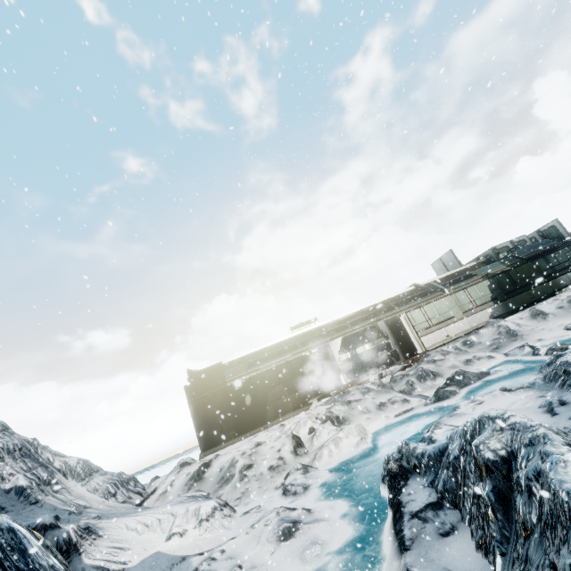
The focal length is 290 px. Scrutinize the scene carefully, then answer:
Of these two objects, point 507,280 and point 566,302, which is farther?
point 507,280

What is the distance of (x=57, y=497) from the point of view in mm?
9195

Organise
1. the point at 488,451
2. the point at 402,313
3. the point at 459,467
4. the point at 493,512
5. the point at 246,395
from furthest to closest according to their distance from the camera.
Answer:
the point at 402,313 → the point at 246,395 → the point at 459,467 → the point at 488,451 → the point at 493,512

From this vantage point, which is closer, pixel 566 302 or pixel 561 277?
pixel 566 302

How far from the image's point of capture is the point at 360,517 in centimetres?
566

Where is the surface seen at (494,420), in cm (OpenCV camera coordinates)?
(290, 188, 396)

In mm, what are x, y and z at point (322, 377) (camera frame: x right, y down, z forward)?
(2213, 5519, 17062)

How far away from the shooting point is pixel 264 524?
6000mm

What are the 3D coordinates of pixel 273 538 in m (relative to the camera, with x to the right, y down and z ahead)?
(-0.23, 4.85, 5.47)

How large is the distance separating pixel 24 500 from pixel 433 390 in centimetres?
1445

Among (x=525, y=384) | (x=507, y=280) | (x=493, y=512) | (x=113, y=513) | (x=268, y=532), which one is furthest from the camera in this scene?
(x=507, y=280)

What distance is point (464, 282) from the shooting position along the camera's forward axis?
20.5 metres

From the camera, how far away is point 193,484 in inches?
410

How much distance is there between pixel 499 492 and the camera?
338cm

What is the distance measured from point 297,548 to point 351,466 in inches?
155

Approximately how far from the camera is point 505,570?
9.81ft

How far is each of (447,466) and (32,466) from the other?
12.6m

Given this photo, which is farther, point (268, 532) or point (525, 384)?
point (525, 384)

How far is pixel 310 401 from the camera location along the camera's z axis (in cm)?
1580

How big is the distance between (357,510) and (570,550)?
4.69m

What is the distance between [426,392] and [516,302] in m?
12.9

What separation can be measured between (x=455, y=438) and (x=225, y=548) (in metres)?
4.97

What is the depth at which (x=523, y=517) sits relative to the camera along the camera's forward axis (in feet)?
9.62
